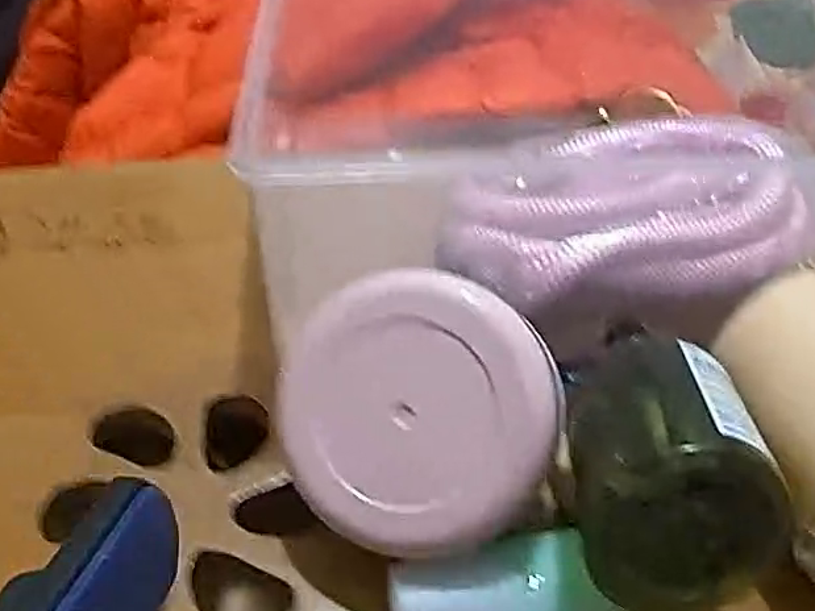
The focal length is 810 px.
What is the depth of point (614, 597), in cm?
14.7
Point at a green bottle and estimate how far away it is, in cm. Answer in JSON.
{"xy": [678, 487], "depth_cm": 13.9}
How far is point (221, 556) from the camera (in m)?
0.175
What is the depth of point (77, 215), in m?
0.263
